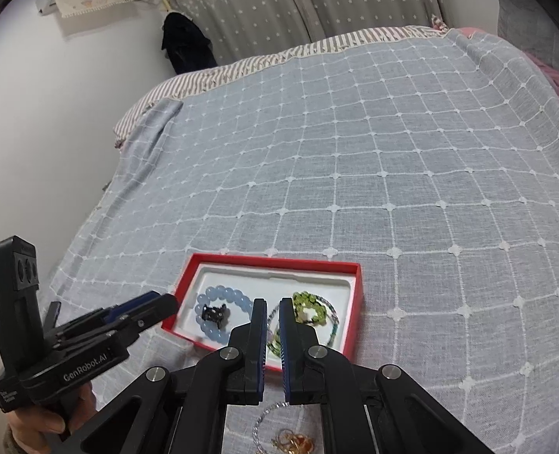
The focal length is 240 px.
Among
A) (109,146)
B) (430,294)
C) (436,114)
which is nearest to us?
(430,294)

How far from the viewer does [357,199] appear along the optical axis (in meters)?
0.307

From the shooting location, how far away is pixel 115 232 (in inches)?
20.67

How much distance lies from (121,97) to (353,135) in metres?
2.024

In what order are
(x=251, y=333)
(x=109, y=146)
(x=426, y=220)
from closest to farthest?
(x=251, y=333) < (x=426, y=220) < (x=109, y=146)

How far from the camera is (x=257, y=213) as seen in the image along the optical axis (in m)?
0.353

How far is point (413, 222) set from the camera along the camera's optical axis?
0.251m

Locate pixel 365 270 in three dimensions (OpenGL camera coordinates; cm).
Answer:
(9.0, -4.4, -23.5)

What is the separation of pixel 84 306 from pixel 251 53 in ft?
8.558

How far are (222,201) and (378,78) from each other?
0.497m

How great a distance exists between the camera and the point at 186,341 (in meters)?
0.246

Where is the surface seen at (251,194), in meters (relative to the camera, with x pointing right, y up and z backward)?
(-0.046, 0.054, -0.392)

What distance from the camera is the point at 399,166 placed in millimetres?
325

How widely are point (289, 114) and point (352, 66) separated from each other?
243mm

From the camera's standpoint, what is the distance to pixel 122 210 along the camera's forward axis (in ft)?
1.963

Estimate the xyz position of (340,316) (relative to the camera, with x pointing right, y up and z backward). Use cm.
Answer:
(4.9, -7.0, -17.5)

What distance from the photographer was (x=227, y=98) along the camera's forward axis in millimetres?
744

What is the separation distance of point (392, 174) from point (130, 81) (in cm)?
227.5

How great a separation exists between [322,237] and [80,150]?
1.808m

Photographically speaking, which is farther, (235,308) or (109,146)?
(109,146)

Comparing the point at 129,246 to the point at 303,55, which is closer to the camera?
the point at 129,246

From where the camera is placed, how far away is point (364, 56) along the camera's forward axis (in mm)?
528

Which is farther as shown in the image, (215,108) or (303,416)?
(215,108)
